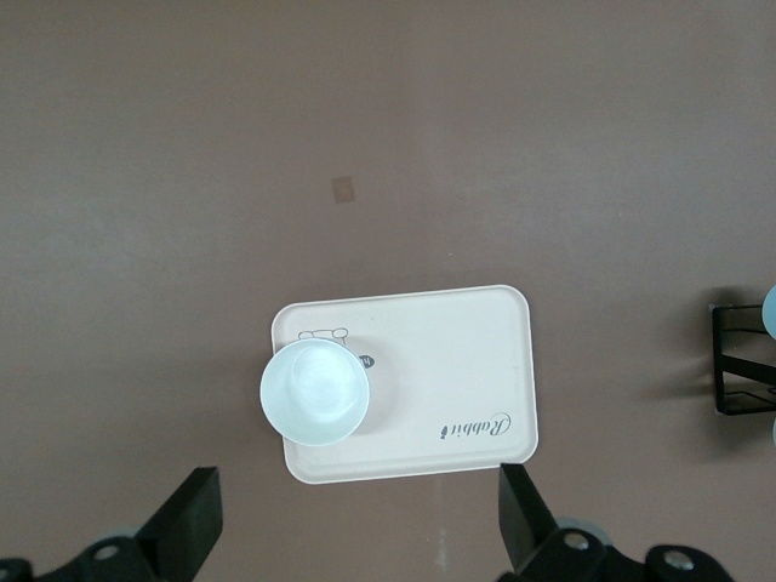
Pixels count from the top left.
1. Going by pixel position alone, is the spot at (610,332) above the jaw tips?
Yes.
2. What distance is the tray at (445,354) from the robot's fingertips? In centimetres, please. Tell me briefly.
Distance from the fingertips to the tray at (445,354): 40.9 cm.
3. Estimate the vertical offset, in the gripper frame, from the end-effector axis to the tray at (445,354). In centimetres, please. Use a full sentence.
You'd move 4.3 cm down.
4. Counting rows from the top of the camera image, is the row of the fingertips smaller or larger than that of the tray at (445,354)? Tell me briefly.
The row number is larger for the fingertips.
